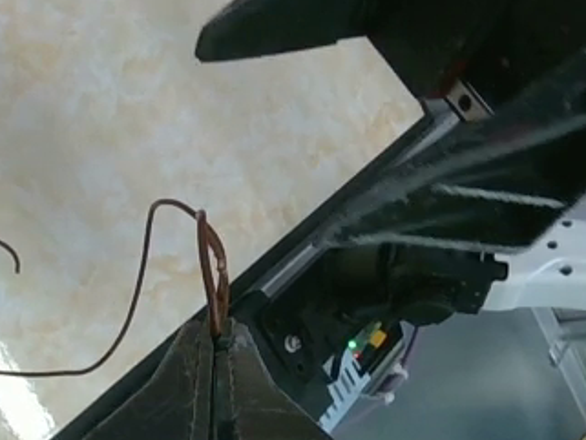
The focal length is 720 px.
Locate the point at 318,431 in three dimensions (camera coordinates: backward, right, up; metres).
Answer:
(-0.089, 0.003, -0.027)

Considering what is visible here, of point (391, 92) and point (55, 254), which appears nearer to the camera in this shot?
point (55, 254)

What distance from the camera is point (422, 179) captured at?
200mm

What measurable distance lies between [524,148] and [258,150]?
399 mm

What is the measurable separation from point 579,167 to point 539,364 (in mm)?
658

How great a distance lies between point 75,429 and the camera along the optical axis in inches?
16.71

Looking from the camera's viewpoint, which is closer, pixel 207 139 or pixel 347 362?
pixel 207 139

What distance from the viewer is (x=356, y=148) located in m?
0.682

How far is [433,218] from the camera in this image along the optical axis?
0.718ft

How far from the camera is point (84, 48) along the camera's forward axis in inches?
19.17

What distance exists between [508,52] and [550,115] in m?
0.063

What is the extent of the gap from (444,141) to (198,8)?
0.415m

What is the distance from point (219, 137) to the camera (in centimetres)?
55.9

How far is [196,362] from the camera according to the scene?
11.5cm

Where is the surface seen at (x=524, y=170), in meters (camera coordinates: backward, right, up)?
(-0.215, 0.066, 0.014)

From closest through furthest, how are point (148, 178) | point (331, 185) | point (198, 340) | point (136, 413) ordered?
point (136, 413) → point (198, 340) → point (148, 178) → point (331, 185)

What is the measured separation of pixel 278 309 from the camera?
55.3 cm

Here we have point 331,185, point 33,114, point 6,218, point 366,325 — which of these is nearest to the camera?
point 6,218

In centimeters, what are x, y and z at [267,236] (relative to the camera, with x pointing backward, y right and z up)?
(-57.4, -2.2, -1.4)

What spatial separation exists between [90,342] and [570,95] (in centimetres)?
33.8

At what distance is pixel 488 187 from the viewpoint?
21.4 centimetres

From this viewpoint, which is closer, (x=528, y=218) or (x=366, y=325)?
(x=528, y=218)

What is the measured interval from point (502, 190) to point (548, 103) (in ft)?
0.104
